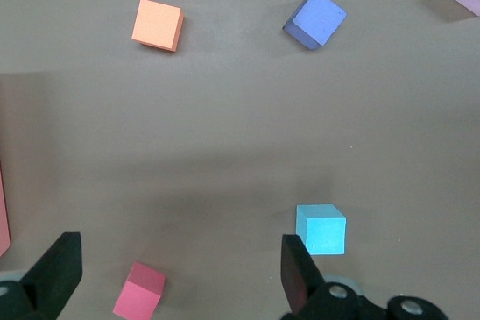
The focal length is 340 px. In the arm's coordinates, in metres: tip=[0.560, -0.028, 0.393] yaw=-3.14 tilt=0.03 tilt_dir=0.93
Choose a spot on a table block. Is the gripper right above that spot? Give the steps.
Table block: pixel (142, 291)
Spot straight below the gripper: (202, 124)
Error right in the picture: about -0.097 m
Error up in the picture: about -0.252 m
Picture right, in the arm's axes = (cos(yaw), sin(yaw)) = (cos(-3.14), sin(-3.14)) = (-1.000, -0.002)
Picture up, in the arm's axes = (-sin(yaw), cos(yaw)) = (0.002, -1.000)
Move = error right * picture right + error up * picture up = -0.097 * (-1.000, -0.002) + (-0.252) * (0.002, -1.000) = (0.096, 0.252) m
New position = tip + move = (0.560, -0.028) + (0.096, 0.252) = (0.656, 0.224) m
Distance to move = sqrt(0.096^2 + 0.252^2) = 0.270 m
Lined up (within 0.02 m)? 0.270 >= 0.02, so no
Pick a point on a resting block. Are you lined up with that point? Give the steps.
Resting block: pixel (319, 17)
Spot straight below the gripper: (202, 124)
Error right in the picture: about 0.173 m
Error up in the picture: about 0.161 m
Picture right, in the arm's axes = (cos(yaw), sin(yaw)) = (cos(-3.14), sin(-3.14)) = (-1.000, -0.002)
Picture up, in the arm's axes = (-sin(yaw), cos(yaw)) = (0.002, -1.000)
Move = error right * picture right + error up * picture up = 0.173 * (-1.000, -0.002) + 0.161 * (0.002, -1.000) = (-0.173, -0.161) m
New position = tip + move = (0.560, -0.028) + (-0.173, -0.161) = (0.387, -0.189) m
Distance to move = sqrt((-0.173)^2 + (-0.161)^2) = 0.236 m
Lined up (within 0.02 m)? 0.236 >= 0.02, so no
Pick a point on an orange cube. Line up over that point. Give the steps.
Orange cube: pixel (158, 26)
Spot straight below the gripper: (202, 124)
Error right in the picture: about -0.060 m
Error up in the picture: about 0.151 m
Picture right, in the arm's axes = (cos(yaw), sin(yaw)) = (cos(-3.14), sin(-3.14)) = (-1.000, -0.002)
Picture up, in the arm's axes = (-sin(yaw), cos(yaw)) = (0.002, -1.000)
Move = error right * picture right + error up * picture up = -0.060 * (-1.000, -0.002) + 0.151 * (0.002, -1.000) = (0.060, -0.151) m
New position = tip + move = (0.560, -0.028) + (0.060, -0.151) = (0.620, -0.179) m
Distance to move = sqrt(0.060^2 + (-0.151)^2) = 0.162 m
Lined up before the move (within 0.02 m)? 0.162 >= 0.02, so no
